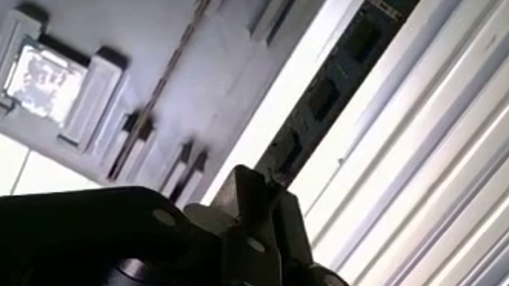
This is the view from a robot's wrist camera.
What would you say the width of the square silver processor chip is (cm)?

3.6 centimetres.

depth of the square silver processor chip
[cm]

32.6 centimetres.

